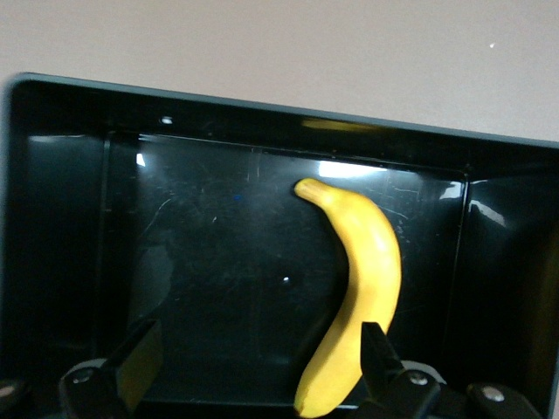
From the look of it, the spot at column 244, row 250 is 276 mm from the camera.
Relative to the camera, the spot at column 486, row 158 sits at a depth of 233 mm.
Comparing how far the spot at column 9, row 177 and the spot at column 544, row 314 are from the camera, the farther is the spot at column 544, row 314.
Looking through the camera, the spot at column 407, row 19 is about 275 mm away.
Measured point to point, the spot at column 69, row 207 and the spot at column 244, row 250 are 127 mm apart.
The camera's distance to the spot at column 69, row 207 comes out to 219 mm.
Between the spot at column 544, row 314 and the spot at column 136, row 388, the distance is 239 mm.
